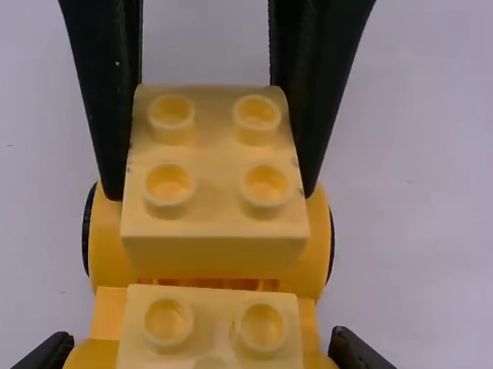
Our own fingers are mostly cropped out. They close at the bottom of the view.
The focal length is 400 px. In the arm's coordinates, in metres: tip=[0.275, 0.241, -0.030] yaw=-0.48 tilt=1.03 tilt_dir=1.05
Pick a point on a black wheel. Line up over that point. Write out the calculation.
Black wheel: pixel (84, 234)
Spot straight below the gripper: (197, 354)
Gap right in the picture ≈ -0.028 m
Gap up in the picture ≈ 0.024 m
Picture right, in the arm's axes = (cos(yaw), sin(yaw)) = (cos(-0.48), sin(-0.48)) = (0.887, -0.462)
Picture up, in the arm's axes = (-sin(yaw), cos(yaw)) = (0.462, 0.887)
Move = gap right × picture right + gap up × picture up = -0.028 × (0.887, -0.462) + 0.024 × (0.462, 0.887) = (-0.014, 0.034) m
New position = tip + move = (0.275, 0.241) + (-0.014, 0.034) = (0.261, 0.275) m
Distance to move = √((-0.014)² + 0.034²) = 0.037 m
Lined up before moving (within 0.02 m)? 0.037 ≥ 0.02, so no
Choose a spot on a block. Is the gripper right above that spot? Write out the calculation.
Block: pixel (215, 206)
Spot straight below the gripper: (197, 354)
Gap right in the picture ≈ 0.001 m
Gap up in the picture ≈ 0.016 m
Picture right, in the arm's axes = (cos(yaw), sin(yaw)) = (cos(-0.48), sin(-0.48)) = (0.887, -0.462)
Picture up, in the arm's axes = (-sin(yaw), cos(yaw)) = (0.462, 0.887)
Move = gap right × picture right + gap up × picture up = 0.001 × (0.887, -0.462) + 0.016 × (0.462, 0.887) = (0.008, 0.014) m
New position = tip + move = (0.275, 0.241) + (0.008, 0.014) = (0.283, 0.255) m
Distance to move = √(0.008² + 0.014²) = 0.016 m
Lined up (within 0.02 m)? 0.016 < 0.02, so yes
